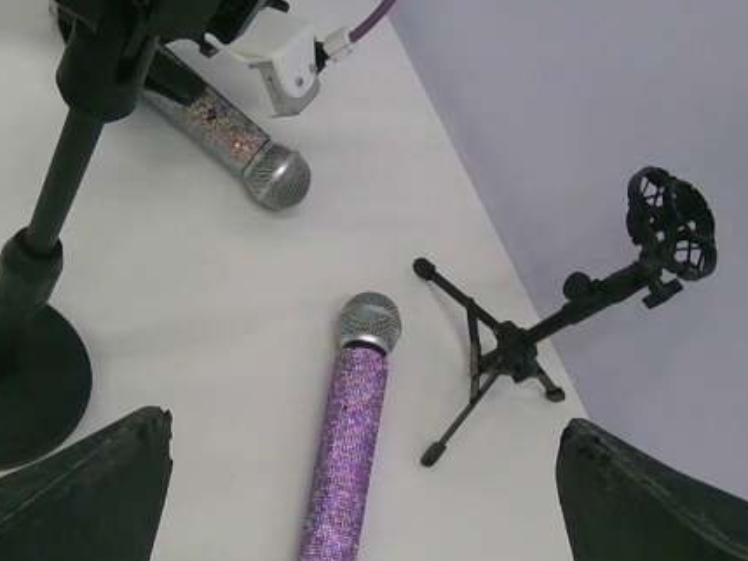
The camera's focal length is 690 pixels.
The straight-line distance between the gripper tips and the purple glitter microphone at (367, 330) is 36.2 centimetres.
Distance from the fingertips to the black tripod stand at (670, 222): 44.8 centimetres.
